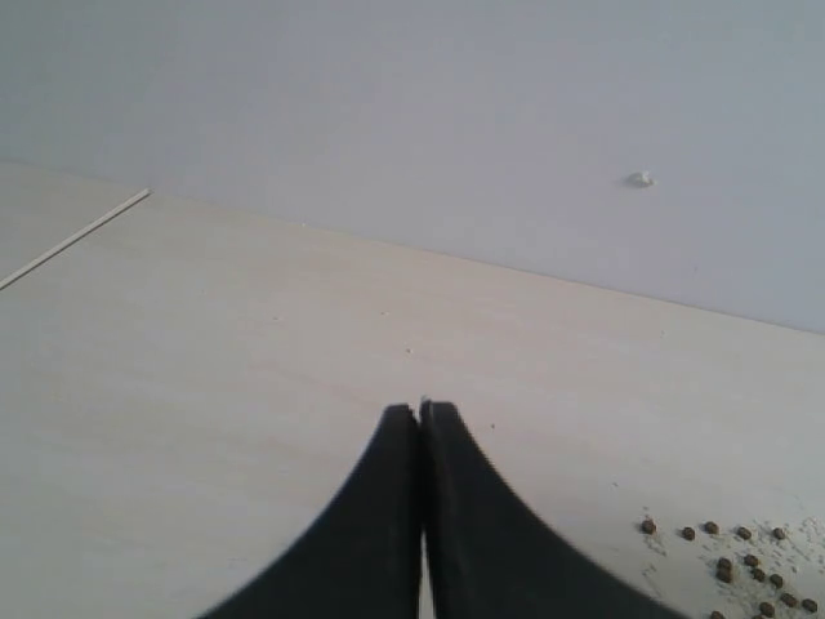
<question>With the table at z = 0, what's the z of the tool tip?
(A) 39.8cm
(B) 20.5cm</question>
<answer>(B)</answer>
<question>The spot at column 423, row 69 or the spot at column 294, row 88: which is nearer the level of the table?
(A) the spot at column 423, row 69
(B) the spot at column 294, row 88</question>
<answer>(B)</answer>
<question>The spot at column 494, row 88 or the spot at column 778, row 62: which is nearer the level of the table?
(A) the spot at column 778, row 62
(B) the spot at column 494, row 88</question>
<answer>(B)</answer>
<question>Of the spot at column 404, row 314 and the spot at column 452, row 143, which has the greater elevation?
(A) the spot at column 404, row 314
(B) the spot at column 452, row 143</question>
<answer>(B)</answer>
